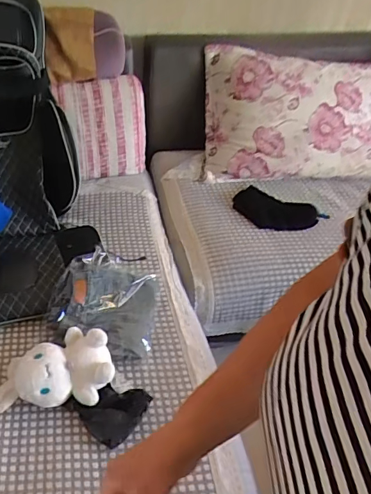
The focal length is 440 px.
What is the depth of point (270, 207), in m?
1.56
